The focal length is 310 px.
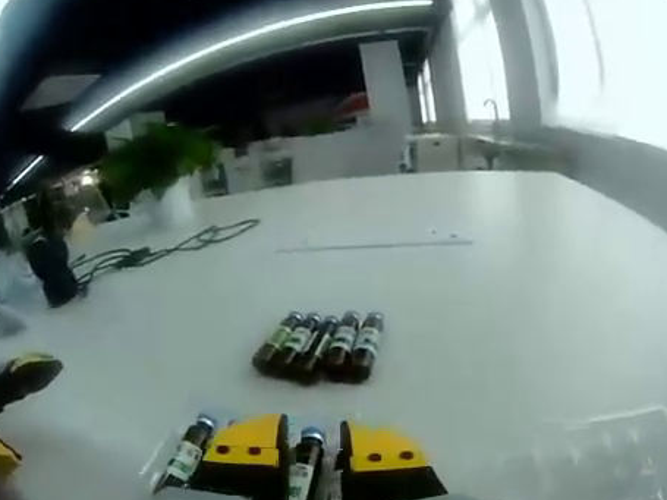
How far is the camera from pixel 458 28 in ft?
9.022

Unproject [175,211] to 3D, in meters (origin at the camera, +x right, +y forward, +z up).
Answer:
(-0.456, 0.814, 0.116)

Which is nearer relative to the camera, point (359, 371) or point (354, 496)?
point (354, 496)

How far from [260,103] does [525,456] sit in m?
4.876

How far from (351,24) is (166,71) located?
8.568 feet

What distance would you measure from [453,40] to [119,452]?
4.308m

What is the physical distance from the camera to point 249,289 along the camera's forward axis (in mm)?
375

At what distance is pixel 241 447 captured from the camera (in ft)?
0.242

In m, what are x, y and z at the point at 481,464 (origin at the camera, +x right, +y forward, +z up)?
(0.084, 0.128, -0.117)

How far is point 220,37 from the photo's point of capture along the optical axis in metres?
3.131

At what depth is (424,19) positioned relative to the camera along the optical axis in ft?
11.154

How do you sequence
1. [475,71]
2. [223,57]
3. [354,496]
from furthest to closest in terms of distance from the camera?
[223,57] > [475,71] > [354,496]

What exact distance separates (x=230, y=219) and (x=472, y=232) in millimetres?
561

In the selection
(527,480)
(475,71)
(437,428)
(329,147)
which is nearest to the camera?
(527,480)

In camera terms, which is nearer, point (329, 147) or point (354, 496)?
point (354, 496)

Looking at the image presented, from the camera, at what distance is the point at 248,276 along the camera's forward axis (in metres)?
0.412

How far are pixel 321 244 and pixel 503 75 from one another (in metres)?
2.465

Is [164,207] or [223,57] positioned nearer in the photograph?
[164,207]

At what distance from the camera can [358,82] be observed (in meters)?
4.165

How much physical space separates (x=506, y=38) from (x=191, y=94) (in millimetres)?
4357

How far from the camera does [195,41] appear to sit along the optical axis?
305.8cm

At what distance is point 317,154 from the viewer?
1302 mm

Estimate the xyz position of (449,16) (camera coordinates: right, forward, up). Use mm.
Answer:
(1455, 2875, 2938)
